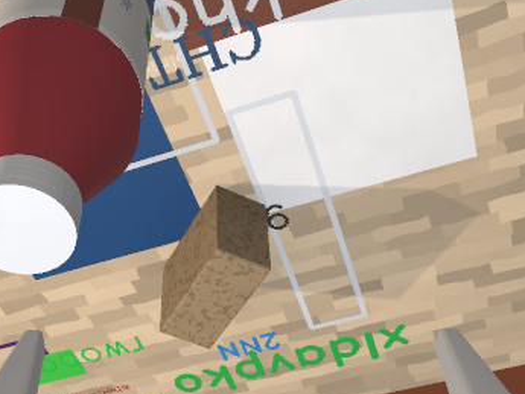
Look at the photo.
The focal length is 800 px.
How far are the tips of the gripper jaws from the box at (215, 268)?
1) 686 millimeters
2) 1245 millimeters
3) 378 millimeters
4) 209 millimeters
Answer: 4
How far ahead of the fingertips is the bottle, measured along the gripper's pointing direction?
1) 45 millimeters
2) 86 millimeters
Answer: 2
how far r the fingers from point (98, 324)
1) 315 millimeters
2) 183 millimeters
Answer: 1
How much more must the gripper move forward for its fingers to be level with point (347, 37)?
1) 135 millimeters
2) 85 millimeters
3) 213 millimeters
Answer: 3
